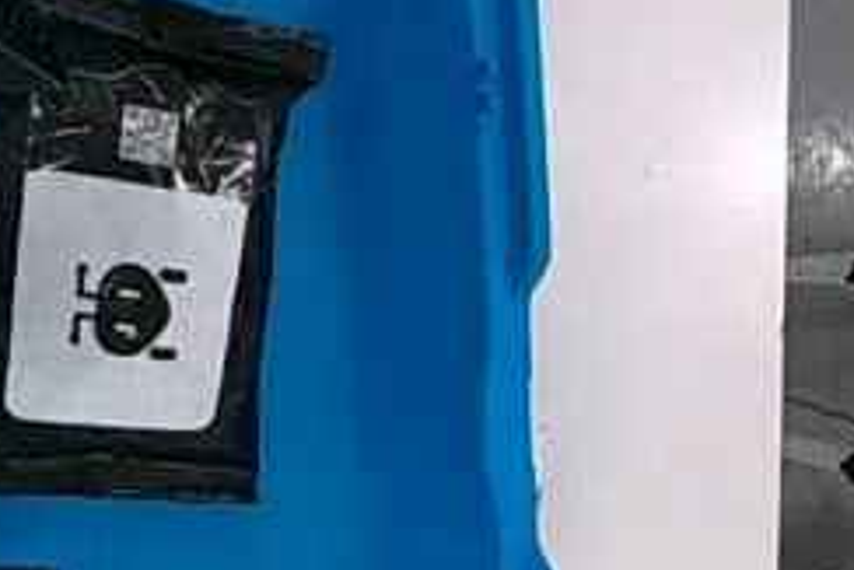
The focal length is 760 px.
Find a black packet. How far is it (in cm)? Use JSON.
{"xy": [120, 264], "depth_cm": 19.9}
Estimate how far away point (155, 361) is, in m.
0.205
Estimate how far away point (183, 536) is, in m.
0.240
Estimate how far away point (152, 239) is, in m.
0.201
